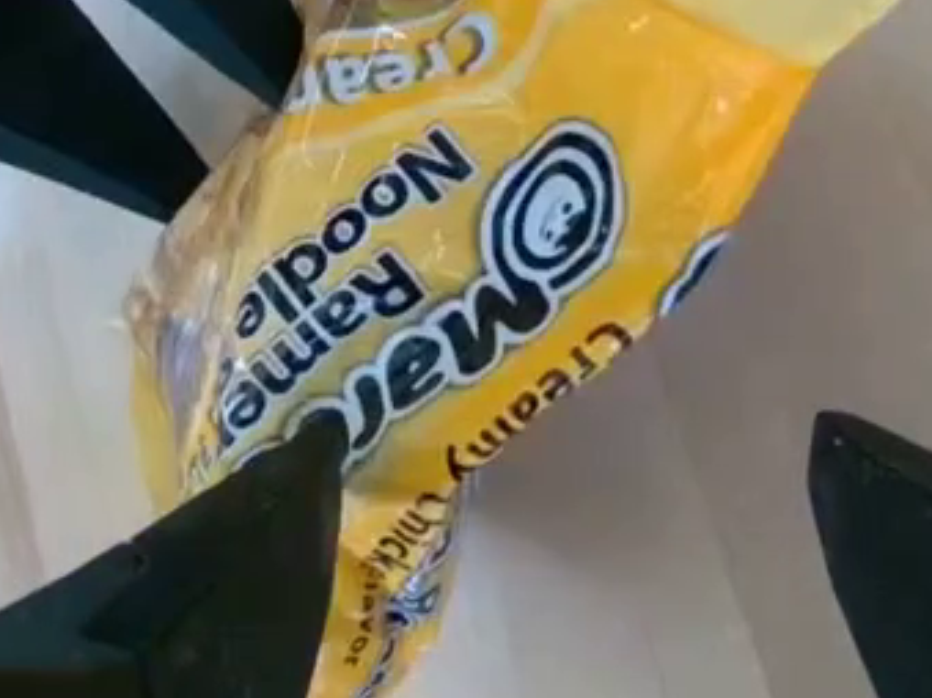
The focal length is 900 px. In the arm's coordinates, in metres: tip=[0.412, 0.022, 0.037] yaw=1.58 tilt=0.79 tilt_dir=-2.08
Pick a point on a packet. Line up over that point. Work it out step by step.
Packet: pixel (446, 232)
Going straight down, the gripper lands at: (714, 446)
Gap right in the picture ≈ -0.013 m
Gap up in the picture ≈ 0.030 m
Picture right, in the arm's axes = (cos(yaw), sin(yaw)) = (cos(1.58), sin(1.58)) = (-0.009, 1.000)
Picture up, in the arm's axes = (-sin(yaw), cos(yaw)) = (-1.000, -0.009)
Move = gap right · picture right + gap up · picture up = -0.013 · (-0.009, 1.000) + 0.030 · (-1.000, -0.009) = (-0.030, -0.013) m
Target = tip + move = (0.412, 0.022) + (-0.030, -0.013) = (0.382, 0.009) m
Length of the move = √((-0.030)² + (-0.013)²) = 0.033 m
Lined up before moving (within 0.02 m)? 0.033 ≥ 0.02, so no
